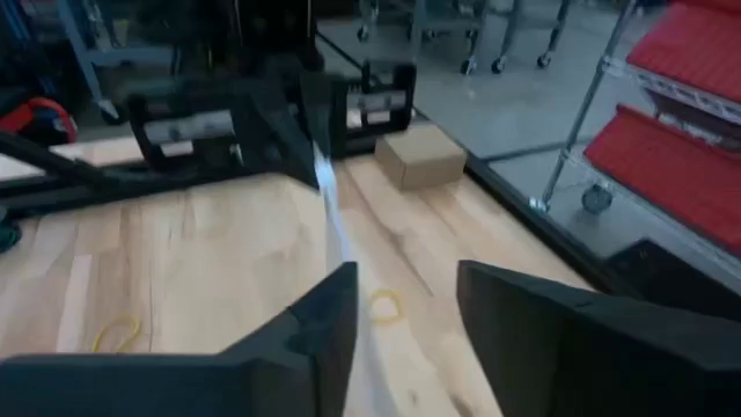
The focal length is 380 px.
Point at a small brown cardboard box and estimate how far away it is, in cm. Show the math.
Position in the image: (420, 158)
Endpoints: (379, 163), (463, 150)
Size in the image = √((463 − 379)² + (163 − 150)²) = 85 px
True size ≈ 13.2 cm
Distance from the camera = focal length × true size ÷ size in the image = 380 × 13.2 ÷ 85 = 59.0 cm
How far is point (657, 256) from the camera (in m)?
0.703
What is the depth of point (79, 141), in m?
1.909
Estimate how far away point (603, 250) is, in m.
1.535
